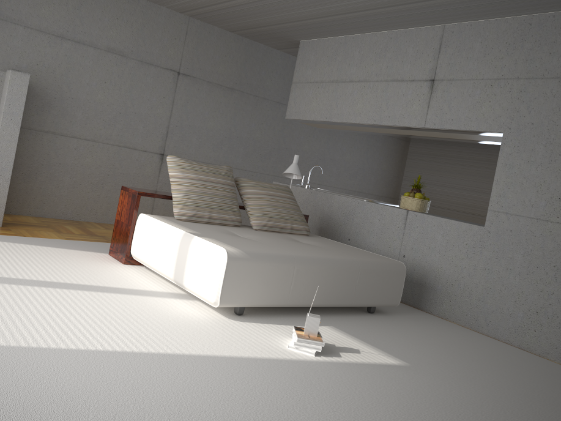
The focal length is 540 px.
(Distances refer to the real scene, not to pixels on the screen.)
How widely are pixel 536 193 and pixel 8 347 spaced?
14.7 ft

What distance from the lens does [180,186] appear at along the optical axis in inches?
206

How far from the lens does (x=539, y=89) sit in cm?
512

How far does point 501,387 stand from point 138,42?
606cm

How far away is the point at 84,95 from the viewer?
700 cm

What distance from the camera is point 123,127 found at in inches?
292

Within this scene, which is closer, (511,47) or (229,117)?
(511,47)

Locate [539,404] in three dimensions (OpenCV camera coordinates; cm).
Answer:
(168, 125, 362)

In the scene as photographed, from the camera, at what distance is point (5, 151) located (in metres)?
5.67

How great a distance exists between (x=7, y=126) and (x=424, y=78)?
15.2ft

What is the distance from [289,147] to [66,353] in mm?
6802

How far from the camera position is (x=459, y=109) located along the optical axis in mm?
5759

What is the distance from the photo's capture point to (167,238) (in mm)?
4651

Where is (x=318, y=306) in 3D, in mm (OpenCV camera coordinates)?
(324, 822, 4703)

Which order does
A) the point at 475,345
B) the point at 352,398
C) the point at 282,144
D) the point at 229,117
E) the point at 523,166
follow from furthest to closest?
1. the point at 282,144
2. the point at 229,117
3. the point at 523,166
4. the point at 475,345
5. the point at 352,398

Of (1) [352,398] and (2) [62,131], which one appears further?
(2) [62,131]

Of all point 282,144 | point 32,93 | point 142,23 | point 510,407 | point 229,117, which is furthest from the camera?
point 282,144

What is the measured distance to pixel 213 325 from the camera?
386 cm

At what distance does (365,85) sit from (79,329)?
484cm

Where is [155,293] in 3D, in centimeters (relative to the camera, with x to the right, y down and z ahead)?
(-101, 67, 440)

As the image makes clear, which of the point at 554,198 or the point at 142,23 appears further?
the point at 142,23

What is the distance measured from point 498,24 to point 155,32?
14.7ft

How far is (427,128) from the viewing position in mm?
6082
